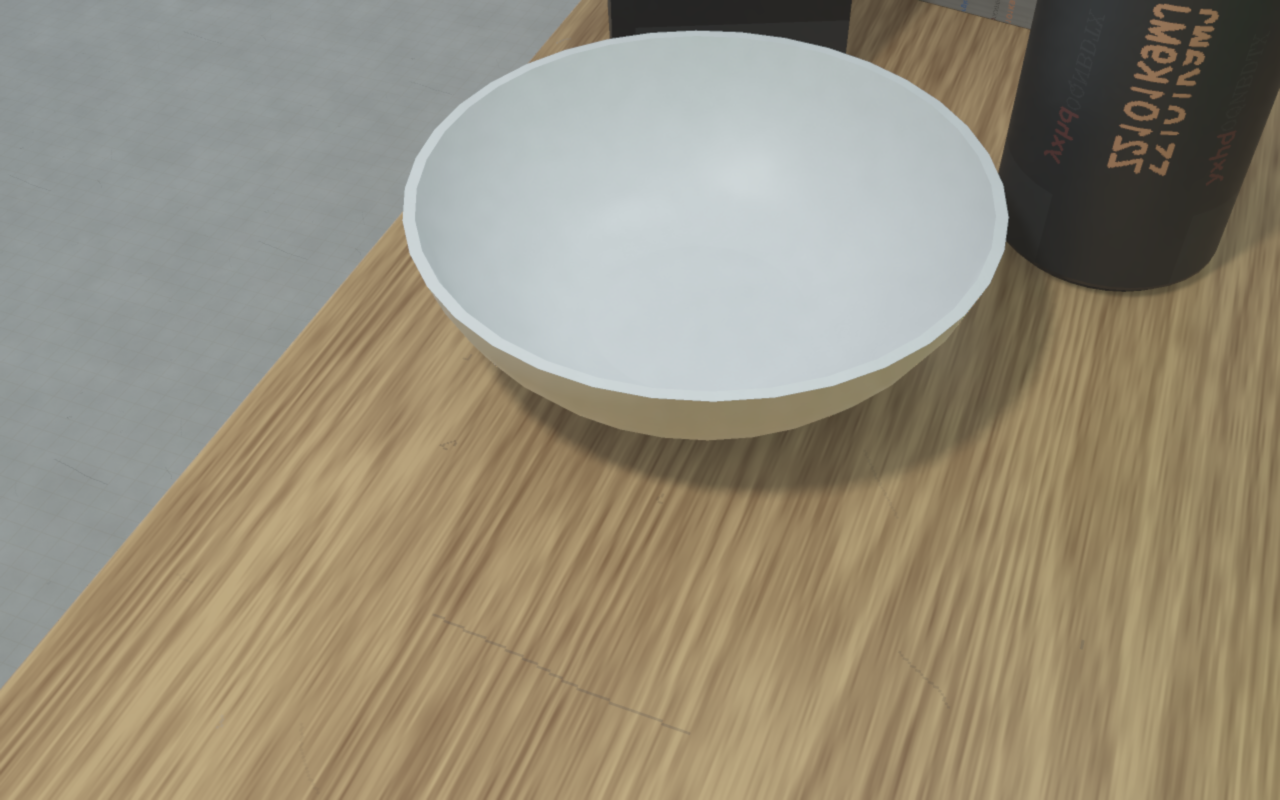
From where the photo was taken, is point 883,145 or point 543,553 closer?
point 543,553

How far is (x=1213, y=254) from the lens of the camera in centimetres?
38.1

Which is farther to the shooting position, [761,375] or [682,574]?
[761,375]

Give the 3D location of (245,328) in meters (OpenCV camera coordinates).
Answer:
(-0.385, -0.070, 1.286)

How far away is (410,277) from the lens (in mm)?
387

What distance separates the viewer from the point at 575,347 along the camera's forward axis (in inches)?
14.11

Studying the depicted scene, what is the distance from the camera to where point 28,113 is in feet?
5.09

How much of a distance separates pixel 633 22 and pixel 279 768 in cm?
26.2

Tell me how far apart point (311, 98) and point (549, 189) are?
127.3cm

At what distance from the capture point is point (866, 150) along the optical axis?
1.244 feet

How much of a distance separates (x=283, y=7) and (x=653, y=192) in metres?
1.47

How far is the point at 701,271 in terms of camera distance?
15.00 inches

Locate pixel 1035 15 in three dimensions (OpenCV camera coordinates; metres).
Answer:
(0.106, -0.103, 0.353)

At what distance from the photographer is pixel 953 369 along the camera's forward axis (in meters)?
0.36

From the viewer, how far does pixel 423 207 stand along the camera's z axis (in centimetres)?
33.8

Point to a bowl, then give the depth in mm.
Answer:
(704, 229), 393 mm

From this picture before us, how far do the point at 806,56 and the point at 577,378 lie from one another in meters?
0.15

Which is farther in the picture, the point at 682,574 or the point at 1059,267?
the point at 1059,267
